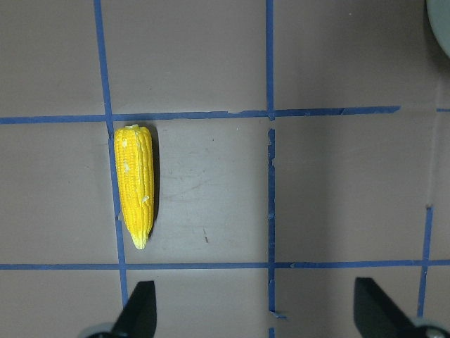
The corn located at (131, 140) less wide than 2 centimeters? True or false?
False
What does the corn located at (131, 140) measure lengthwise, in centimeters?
18.4
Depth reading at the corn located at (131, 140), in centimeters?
44.3
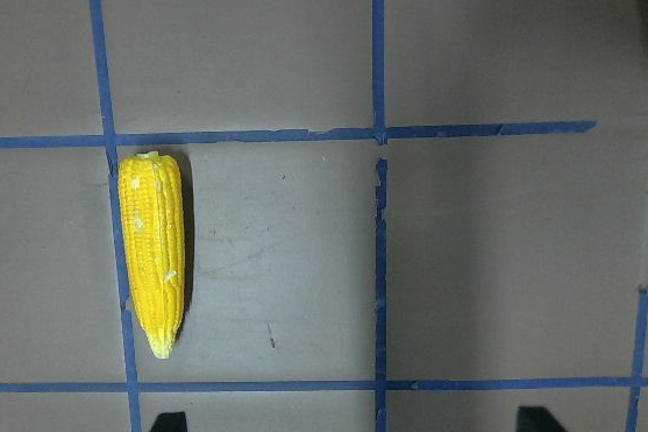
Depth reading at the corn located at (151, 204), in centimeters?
44.3
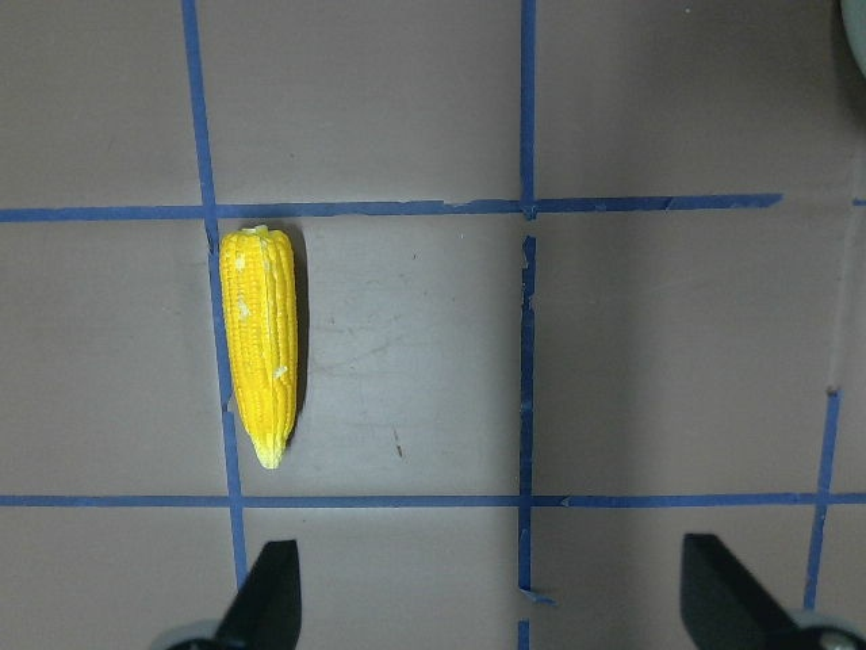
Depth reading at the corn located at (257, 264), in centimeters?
43.4
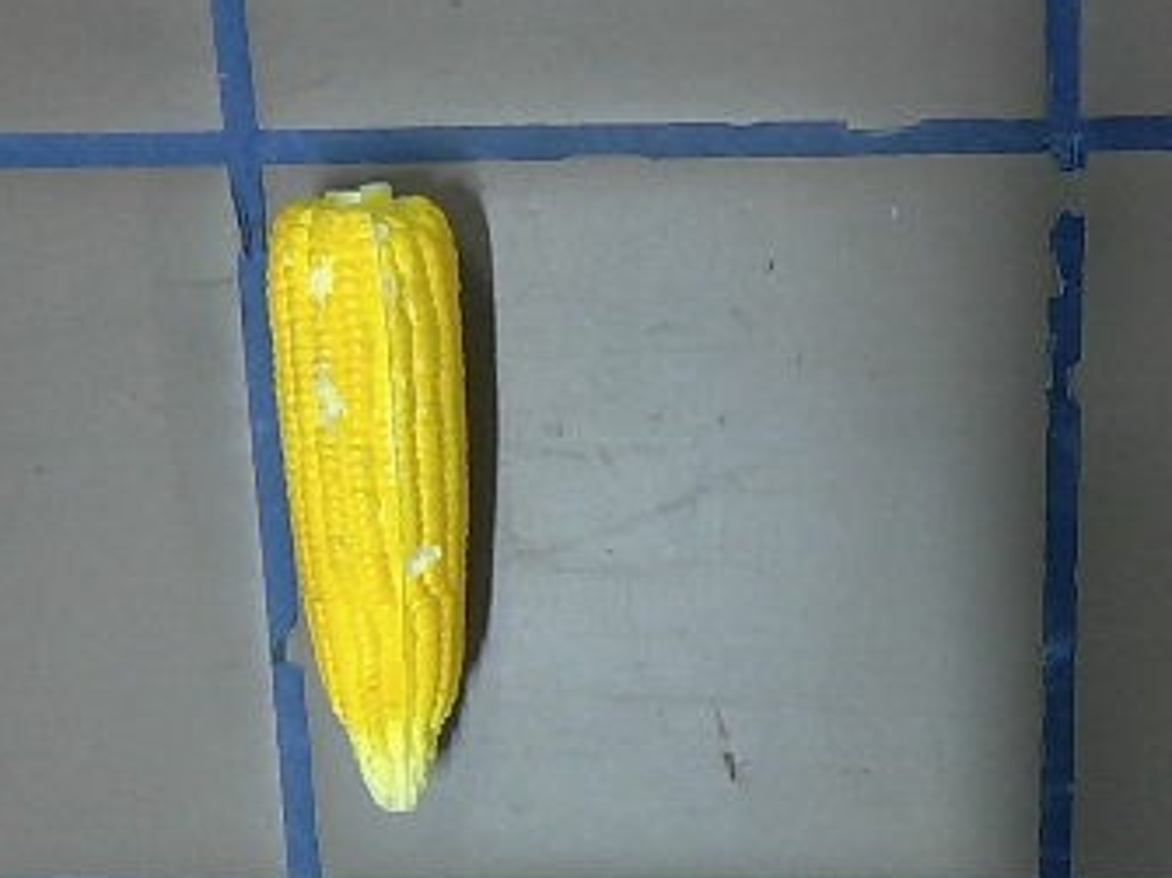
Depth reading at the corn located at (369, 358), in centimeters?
43.9
